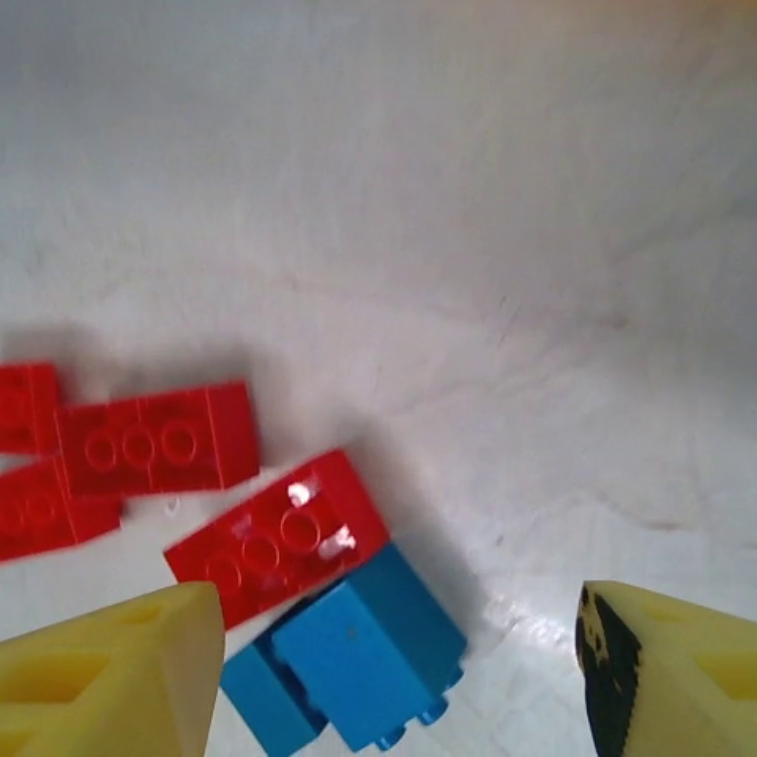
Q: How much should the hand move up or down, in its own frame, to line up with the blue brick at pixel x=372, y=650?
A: 2.4 inches down.
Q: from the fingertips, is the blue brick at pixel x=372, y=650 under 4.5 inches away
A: Yes.
